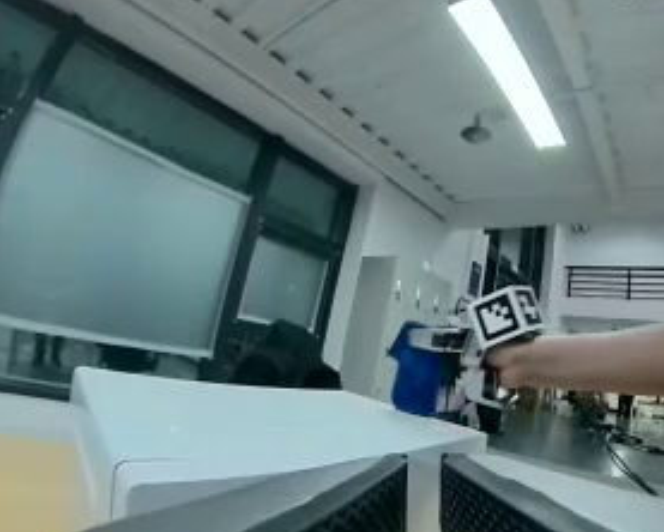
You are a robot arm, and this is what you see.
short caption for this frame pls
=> Tilted wrist-cam view of an indoor workspace
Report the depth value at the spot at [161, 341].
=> 256 centimetres.
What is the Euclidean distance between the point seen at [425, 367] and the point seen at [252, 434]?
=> 31 centimetres.
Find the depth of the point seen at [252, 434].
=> 32 centimetres.
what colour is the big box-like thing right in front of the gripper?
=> white
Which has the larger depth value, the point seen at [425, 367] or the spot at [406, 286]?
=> The spot at [406, 286].
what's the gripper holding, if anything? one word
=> nothing
